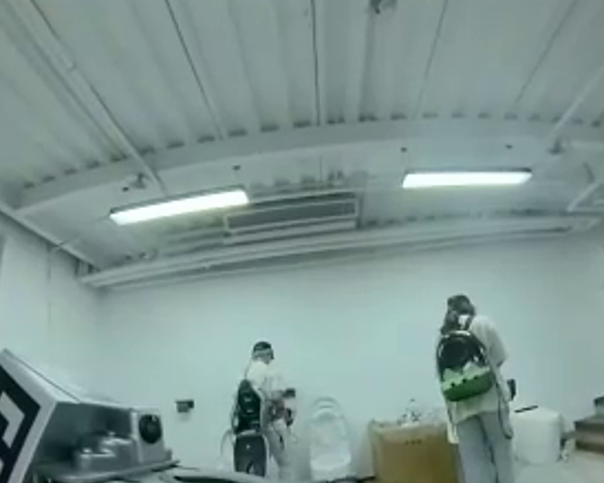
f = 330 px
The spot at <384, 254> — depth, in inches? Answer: About 147.4 in from the camera.
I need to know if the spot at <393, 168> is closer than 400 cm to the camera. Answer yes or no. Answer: yes
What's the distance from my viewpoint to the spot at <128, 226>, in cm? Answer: Roughly 331.9 cm.
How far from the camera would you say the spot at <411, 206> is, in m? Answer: About 3.595 m from the camera.
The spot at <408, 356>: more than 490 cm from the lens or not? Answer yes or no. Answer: no
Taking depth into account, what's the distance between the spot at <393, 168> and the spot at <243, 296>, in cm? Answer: They're about 207.4 cm apart.
